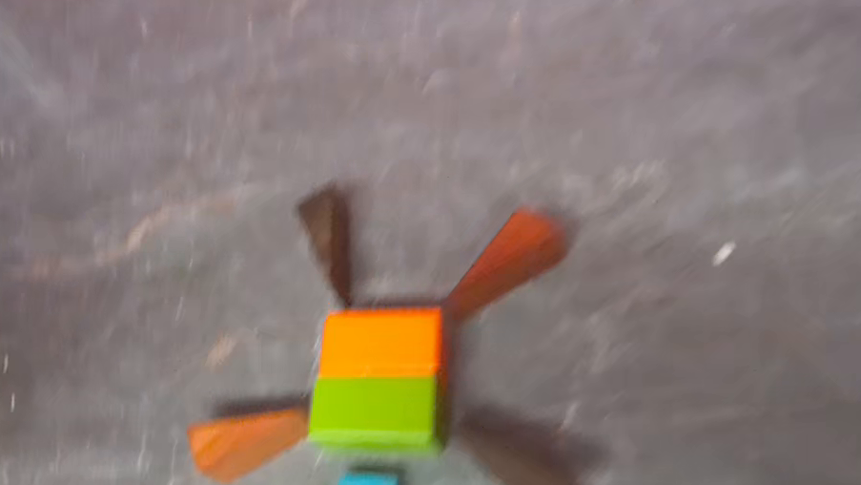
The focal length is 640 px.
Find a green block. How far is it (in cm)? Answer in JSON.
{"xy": [371, 413], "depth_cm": 30.4}
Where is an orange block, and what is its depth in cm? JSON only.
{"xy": [378, 342], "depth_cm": 31.8}
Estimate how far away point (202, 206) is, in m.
0.43
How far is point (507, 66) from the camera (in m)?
0.40
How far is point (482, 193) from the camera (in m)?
0.37
